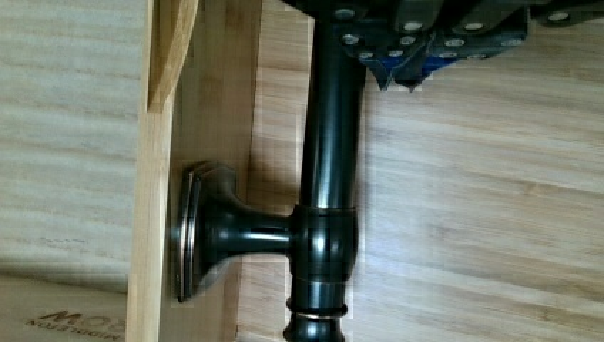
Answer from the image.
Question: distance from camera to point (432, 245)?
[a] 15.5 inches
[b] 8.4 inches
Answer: [b]

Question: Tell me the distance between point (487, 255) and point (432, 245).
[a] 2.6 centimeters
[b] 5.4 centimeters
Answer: [a]

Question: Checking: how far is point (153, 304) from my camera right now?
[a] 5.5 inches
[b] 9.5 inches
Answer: [a]

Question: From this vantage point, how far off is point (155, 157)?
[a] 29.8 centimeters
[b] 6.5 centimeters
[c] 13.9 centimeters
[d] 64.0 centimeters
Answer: [c]

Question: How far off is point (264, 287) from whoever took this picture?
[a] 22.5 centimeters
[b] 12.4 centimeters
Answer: [a]

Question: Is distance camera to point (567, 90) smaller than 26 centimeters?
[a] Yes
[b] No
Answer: [a]

